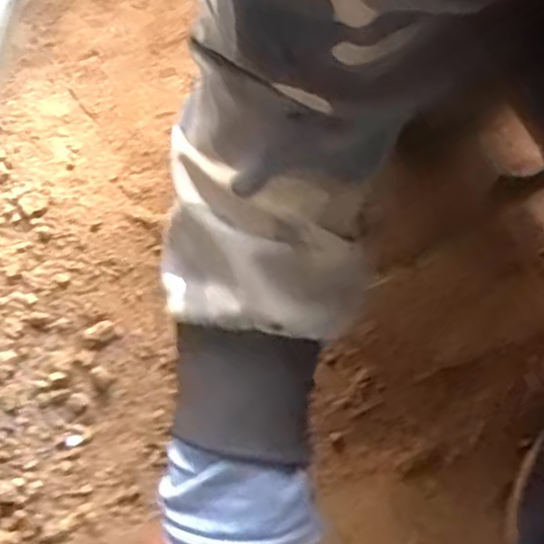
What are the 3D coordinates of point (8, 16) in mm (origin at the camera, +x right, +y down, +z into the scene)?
(-229, -222, 611)

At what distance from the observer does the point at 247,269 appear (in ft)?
1.070

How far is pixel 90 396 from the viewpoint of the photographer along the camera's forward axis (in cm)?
54.9

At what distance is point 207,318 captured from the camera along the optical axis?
33.6 cm

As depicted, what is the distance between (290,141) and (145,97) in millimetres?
321

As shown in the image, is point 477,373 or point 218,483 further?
point 477,373

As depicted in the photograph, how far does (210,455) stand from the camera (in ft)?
1.121

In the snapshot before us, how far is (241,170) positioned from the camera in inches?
12.89

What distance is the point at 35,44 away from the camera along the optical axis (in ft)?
2.045

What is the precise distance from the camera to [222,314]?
33.2cm

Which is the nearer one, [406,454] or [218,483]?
[218,483]

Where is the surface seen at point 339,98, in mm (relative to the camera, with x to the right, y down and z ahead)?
(28, -74, 319)

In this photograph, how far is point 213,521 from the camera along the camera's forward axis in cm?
34.4

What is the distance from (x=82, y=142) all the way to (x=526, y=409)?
0.393 metres

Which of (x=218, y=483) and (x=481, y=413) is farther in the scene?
(x=481, y=413)

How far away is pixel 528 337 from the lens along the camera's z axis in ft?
2.046

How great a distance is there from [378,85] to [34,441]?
1.175ft

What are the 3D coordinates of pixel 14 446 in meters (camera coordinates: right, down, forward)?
(-0.180, 0.120, 0.526)

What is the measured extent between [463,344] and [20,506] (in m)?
0.344

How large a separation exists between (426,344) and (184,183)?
0.323 meters

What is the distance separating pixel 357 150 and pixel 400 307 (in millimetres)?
275
